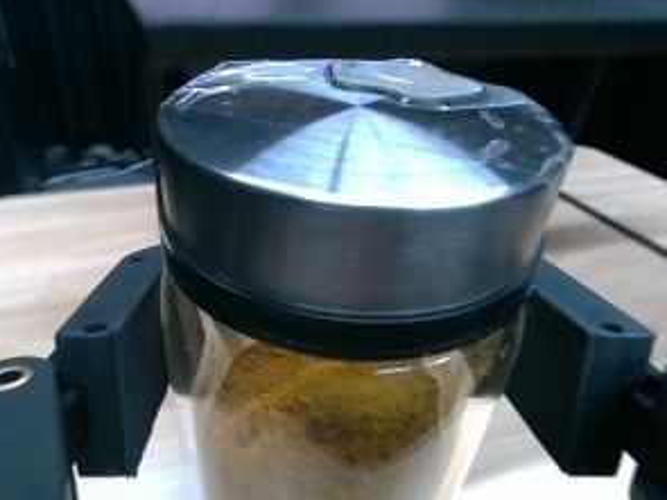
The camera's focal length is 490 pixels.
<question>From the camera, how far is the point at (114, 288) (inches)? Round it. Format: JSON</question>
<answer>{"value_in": 3}</answer>
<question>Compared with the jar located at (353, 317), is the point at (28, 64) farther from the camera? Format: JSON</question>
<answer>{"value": true}</answer>
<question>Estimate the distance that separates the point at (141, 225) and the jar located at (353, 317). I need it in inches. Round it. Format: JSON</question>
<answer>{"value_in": 19}</answer>
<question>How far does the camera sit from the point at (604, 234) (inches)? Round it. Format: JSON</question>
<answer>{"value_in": 23}</answer>
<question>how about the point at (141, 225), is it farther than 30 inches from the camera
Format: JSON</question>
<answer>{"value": false}</answer>
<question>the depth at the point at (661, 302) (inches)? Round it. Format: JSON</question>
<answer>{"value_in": 19}</answer>
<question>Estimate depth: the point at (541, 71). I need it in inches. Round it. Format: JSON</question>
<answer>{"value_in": 62}</answer>
